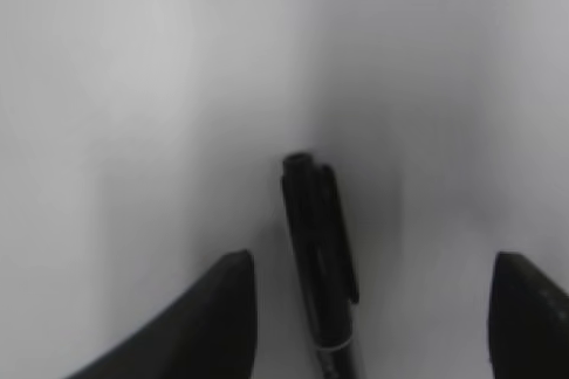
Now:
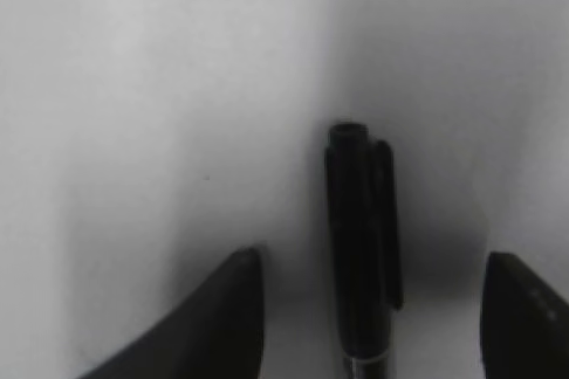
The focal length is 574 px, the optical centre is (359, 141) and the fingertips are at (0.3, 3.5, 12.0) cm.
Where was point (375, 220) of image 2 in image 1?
[326, 229]
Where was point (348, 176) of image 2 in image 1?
[300, 194]
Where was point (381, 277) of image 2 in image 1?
[336, 276]
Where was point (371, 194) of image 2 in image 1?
[321, 208]
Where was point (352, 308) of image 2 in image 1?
[316, 303]
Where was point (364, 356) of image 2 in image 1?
[329, 344]
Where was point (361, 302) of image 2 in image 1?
[322, 298]
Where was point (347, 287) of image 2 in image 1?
[309, 286]
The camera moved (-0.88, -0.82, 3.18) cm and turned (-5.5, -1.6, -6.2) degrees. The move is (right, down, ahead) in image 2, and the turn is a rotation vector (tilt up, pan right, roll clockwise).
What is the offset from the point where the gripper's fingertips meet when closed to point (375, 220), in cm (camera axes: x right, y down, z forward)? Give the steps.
Same point in image 1: (326, 229)
Lens distortion: small
Without the rotation = (326, 229) rotated by (5.5, 1.6, 6.2) degrees = (336, 170)
Shift in y = 170 - 220 = -50 px
Pixels from centre = 170 - 141 = 29 px
Depth = (focal length * move down - pixels from centre * move ahead) / shift = (574 * (-0.82) - 29 * 3.18) / (-50) = (-470.68 - 92.22) / (-50) = -562.9 / (-50) = 11.3 cm
Right of the camera = (x - centre x) * depth / focal length = (375 - 359) * 11.3 / 574 = 0.3 cm
Down from the camera = (y - centre y) * depth / focal length = (220 - 141) * 11.3 / 574 = 1.6 cm
Offset = (right, down, depth) - fingertips = (0.3, 1.6, 11.3) - (0.3, 3.5, 12.0) = (0.0, -1.9, -0.7) cm
Would closing now pinch that exact spot? no
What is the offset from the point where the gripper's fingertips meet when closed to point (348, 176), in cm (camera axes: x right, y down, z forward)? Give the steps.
Same point in image 1: (300, 194)
Lens distortion: small
Without the rotation = (300, 194) rotated by (5.5, 1.6, 6.2) degrees = (314, 133)
Shift in y = 133 - 176 = -43 px
Pixels from centre = 133 - 141 = -8 px
Depth = (focal length * move down - pixels from centre * move ahead) / shift = (574 * (-0.82) - (-8) * 3.18) / (-43) = (-470.68 - (-25.44)) / (-43) = -445.24 / (-43) = 10.4 cm
Right of the camera = (x - centre x) * depth / focal length = (348 - 359) * 10.4 / 574 = -0.2 cm
Down from the camera = (y - centre y) * depth / focal length = (176 - 141) * 10.4 / 574 = 0.6 cm
Offset = (right, down, depth) - fingertips = (-0.2, 0.6, 10.4) - (0.3, 3.5, 12.0) = (-0.5, -2.9, -1.6) cm
Would closing now pinch that exact spot? no
